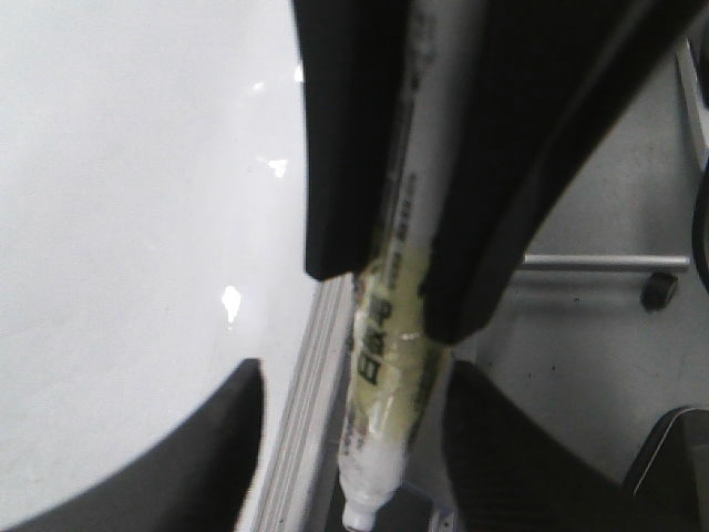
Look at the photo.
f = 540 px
Compute the real length of the black caster.
(A) 1.9 cm (B) 7.8 cm (C) 4.9 cm (D) 3.1 cm

B

Would you say the marker or the metal bar is farther from the camera?
(A) the metal bar (B) the marker

A

What's the spatial distance between the black caster at (660, 290) and the metal bar at (586, 264)?
(A) 13.3 cm (B) 20.2 cm

A

